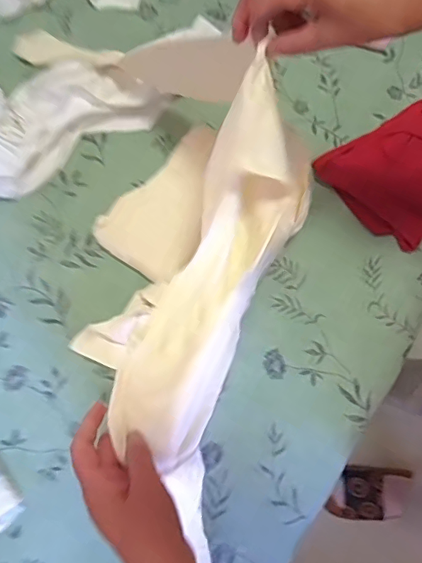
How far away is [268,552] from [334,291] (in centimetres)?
36.7

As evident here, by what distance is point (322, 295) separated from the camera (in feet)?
2.455

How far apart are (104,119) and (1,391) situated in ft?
1.431

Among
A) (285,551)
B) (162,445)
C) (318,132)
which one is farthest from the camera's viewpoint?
(318,132)

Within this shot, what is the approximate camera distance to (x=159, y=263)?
0.725 m

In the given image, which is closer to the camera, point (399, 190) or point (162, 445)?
point (162, 445)

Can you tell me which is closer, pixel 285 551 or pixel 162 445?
pixel 162 445

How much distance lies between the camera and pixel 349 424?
2.370 feet

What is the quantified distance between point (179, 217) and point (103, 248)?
124mm

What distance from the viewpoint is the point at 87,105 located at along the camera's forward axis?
2.451 feet

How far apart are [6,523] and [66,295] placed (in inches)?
12.58

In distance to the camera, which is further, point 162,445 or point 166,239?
point 166,239

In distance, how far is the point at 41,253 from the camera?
746 millimetres

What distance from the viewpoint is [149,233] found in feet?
2.387

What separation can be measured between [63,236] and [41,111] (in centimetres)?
19.3

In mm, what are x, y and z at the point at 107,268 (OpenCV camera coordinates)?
(-158, -22, 754)

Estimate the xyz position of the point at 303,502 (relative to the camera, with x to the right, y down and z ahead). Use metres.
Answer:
(0.123, 0.299, 0.708)

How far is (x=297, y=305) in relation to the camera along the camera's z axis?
74.8 cm

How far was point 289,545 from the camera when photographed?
2.301ft

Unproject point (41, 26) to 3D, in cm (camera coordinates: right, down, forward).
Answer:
(-27.9, -41.9, 79.4)

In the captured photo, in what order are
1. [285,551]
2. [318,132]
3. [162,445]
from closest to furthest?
[162,445], [285,551], [318,132]

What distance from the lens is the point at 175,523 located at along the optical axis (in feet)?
1.190

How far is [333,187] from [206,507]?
489 millimetres
